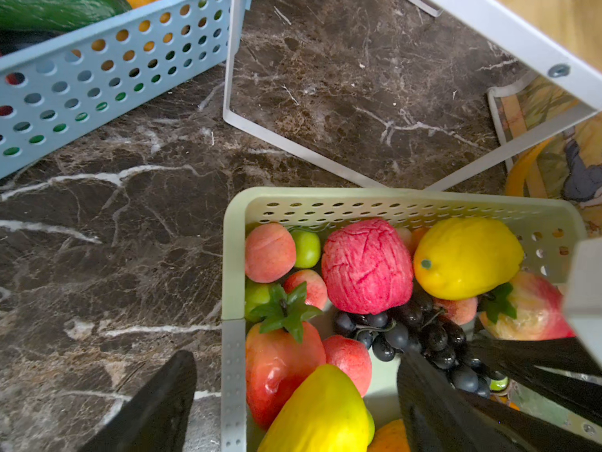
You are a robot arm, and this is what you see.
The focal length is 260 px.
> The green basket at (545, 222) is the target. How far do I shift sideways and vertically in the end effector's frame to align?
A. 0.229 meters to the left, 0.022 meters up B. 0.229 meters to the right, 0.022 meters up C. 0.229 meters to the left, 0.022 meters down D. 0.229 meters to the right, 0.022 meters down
D. 0.229 meters to the right, 0.022 meters down
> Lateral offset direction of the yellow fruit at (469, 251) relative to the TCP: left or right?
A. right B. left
A. right
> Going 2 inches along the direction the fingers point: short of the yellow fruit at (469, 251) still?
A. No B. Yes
B. Yes
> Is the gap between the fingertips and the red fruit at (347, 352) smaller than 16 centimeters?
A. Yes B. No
A. Yes
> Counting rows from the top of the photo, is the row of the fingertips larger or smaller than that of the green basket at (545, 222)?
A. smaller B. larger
B. larger
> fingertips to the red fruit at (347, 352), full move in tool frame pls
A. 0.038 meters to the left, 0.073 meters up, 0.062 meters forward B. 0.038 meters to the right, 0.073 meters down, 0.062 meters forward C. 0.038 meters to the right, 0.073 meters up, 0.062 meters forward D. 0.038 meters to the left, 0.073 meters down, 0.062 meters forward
B. 0.038 meters to the right, 0.073 meters down, 0.062 meters forward
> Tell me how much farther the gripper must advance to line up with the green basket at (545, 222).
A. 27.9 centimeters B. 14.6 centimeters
B. 14.6 centimeters
